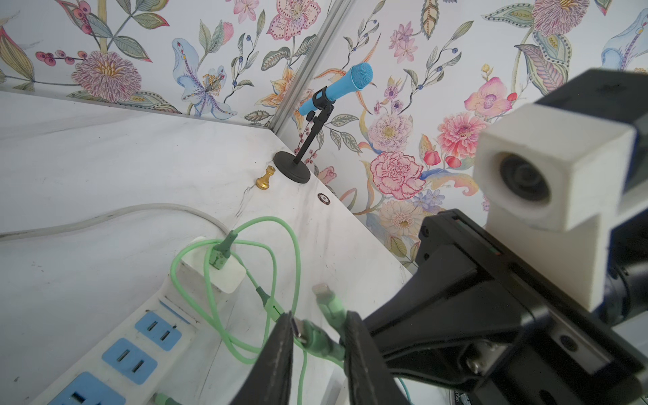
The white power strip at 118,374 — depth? 15.5 cm
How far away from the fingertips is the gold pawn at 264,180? 40.2 cm
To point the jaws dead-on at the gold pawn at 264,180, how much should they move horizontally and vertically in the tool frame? Left by 11.7 cm; down by 9.6 cm
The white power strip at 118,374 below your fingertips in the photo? Yes
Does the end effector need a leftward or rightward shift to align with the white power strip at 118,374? Left
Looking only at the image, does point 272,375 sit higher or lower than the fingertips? Lower
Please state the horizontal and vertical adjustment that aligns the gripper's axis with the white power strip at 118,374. Left by 13.8 cm; down by 8.3 cm
